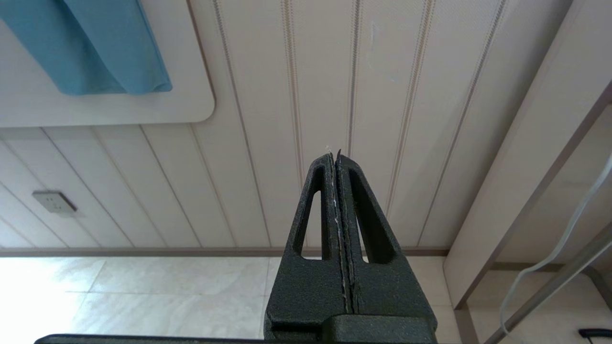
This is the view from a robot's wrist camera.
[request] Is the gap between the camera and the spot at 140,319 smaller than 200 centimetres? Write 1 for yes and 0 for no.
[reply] 1
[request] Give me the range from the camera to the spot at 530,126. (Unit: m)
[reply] ~0.613 metres.
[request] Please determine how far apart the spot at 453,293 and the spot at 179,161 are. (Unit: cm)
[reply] ~89.6 centimetres.
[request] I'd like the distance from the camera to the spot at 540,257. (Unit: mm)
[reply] ~994 millimetres.
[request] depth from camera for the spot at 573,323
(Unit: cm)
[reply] ~93.4 centimetres.
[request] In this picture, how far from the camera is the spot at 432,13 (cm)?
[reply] ~55.1 centimetres.
